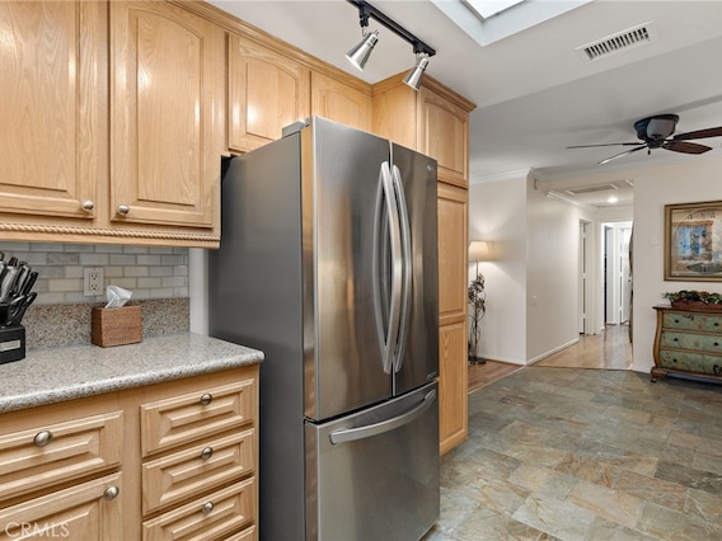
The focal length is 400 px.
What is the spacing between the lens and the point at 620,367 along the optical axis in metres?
5.04

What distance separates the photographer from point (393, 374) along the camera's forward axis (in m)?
1.64

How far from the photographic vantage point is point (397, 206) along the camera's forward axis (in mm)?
1625

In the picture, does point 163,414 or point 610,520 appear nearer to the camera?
point 163,414

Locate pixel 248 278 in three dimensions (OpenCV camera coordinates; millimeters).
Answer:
(-481, 35, 1698)

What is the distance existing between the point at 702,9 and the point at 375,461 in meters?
2.36

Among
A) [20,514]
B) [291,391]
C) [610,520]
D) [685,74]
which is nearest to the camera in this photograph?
[20,514]

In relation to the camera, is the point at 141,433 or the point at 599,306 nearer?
the point at 141,433

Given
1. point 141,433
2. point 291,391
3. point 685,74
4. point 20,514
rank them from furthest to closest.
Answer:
point 685,74 > point 291,391 > point 141,433 > point 20,514

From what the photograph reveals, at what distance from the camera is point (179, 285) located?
1949 mm

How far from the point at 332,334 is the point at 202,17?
1.44 m

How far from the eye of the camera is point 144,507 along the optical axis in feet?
4.07

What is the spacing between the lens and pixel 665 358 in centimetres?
447

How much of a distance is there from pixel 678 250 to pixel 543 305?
64.9 inches

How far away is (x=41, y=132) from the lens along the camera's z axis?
1.30 meters

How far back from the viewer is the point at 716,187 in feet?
14.5

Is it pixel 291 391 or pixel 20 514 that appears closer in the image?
pixel 20 514

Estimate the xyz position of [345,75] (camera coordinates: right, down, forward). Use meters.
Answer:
(-0.09, -1.10, 2.25)

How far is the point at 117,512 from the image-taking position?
119cm

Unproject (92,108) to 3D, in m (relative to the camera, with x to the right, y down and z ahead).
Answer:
(-0.94, -0.57, 1.39)

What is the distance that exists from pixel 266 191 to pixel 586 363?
5204 millimetres

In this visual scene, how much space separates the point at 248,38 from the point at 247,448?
1777mm

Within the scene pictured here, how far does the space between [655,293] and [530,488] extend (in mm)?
3606
